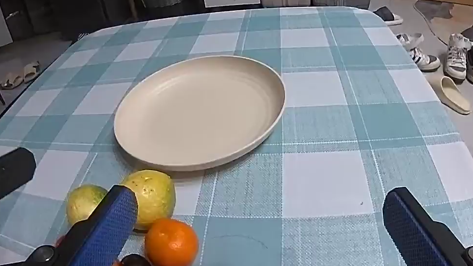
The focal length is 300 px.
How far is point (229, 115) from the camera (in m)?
0.36
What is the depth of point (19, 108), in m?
0.45
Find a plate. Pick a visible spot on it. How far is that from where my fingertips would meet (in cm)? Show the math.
Where the fingertips would meet: at (263, 191), depth ≈ 12.9 cm
Plate: at (201, 113), depth ≈ 37.4 cm
Ahead = object depth − fingertip depth = 37.4 − 12.9 = 24.5 cm
Right of the fingertips ≈ -7.6 cm
Down from the fingertips ≈ -3.1 cm
Straight-line distance = √(ahead² + right² + down²) = √(24.5² + (-7.6)² + (-3.1)²) = 25.8 cm
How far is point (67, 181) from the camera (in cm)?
30.9
